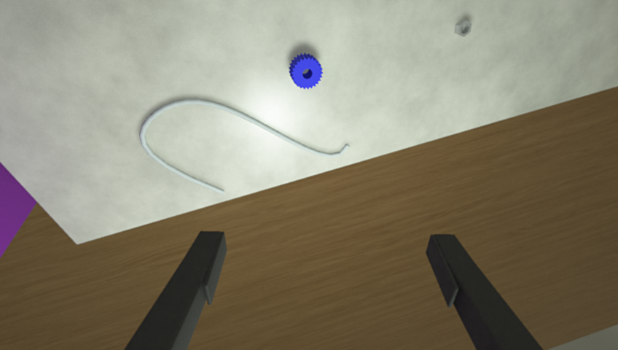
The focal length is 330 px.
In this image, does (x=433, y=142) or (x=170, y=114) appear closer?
(x=170, y=114)

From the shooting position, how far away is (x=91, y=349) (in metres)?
1.945

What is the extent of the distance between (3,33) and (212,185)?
244mm

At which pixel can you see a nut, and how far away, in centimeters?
(466,29), 39.0 centimeters

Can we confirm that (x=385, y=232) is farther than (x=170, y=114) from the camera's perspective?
Yes

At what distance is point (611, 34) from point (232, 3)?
50.1cm

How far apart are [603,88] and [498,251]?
7.240 feet

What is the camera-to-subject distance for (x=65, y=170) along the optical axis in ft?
1.238

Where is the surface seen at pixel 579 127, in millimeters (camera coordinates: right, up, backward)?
(1509, 262, -1841)

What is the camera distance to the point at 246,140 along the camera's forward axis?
41.0cm

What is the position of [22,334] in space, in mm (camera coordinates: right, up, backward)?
(-1512, -840, -1742)

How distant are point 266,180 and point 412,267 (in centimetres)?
203.7

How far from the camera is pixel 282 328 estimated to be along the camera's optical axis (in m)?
2.295

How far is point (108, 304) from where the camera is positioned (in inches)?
69.47

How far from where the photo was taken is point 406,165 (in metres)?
1.695

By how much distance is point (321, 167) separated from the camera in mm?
461

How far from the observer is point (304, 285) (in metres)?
2.075

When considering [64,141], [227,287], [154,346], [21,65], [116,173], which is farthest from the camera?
[227,287]

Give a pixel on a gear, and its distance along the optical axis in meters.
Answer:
(310, 75), 0.368 meters
